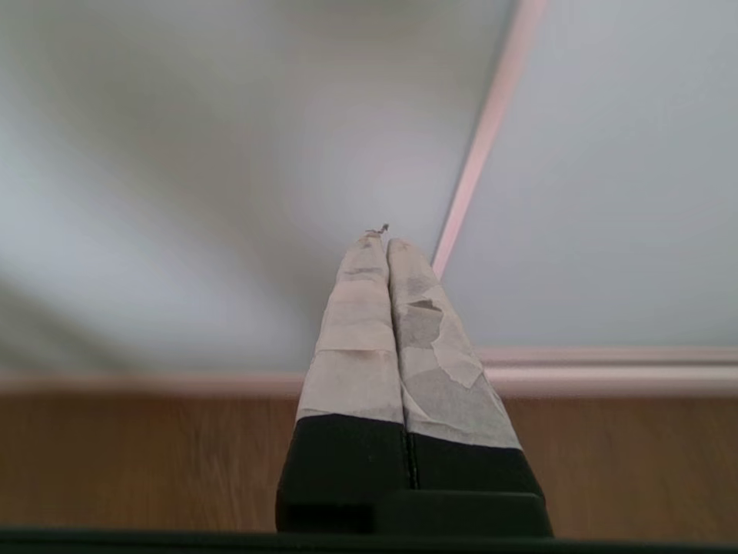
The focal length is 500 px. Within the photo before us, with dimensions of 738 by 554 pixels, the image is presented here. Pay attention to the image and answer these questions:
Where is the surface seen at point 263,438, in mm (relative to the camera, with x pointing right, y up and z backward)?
(-169, -254, -773)

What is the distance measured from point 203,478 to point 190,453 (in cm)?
4.4

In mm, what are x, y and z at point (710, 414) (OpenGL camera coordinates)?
(561, -226, -847)

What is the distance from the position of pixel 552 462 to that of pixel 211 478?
52.7 cm

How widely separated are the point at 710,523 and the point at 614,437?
17.2 centimetres

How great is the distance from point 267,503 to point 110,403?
12.04 inches

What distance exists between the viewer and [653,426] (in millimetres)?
828

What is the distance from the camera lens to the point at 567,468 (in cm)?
78.6

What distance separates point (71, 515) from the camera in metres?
0.700

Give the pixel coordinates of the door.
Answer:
(165, 153)

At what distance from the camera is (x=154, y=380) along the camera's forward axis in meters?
0.773

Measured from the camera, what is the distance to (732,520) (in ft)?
2.541

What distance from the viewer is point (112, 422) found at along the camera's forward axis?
2.517 ft

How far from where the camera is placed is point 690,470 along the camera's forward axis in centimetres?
80.2

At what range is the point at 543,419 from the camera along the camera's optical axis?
0.817 meters
